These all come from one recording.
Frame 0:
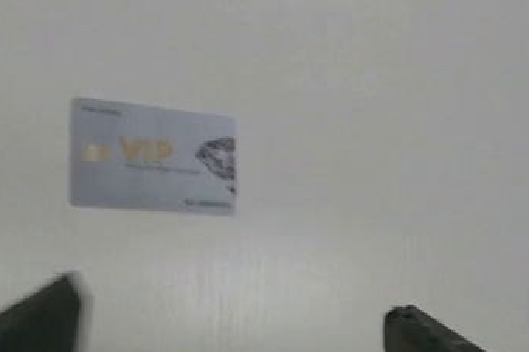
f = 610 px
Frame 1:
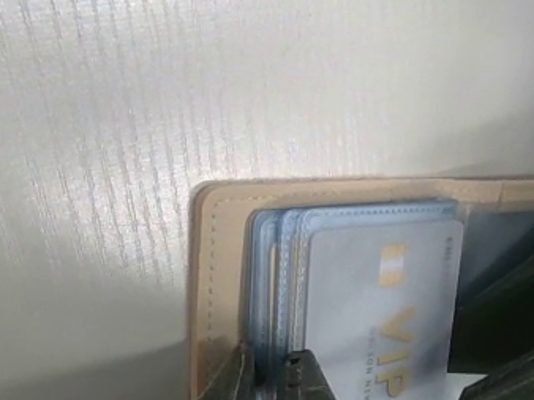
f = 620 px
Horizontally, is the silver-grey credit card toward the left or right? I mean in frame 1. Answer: right
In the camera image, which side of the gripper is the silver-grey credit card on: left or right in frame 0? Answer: left
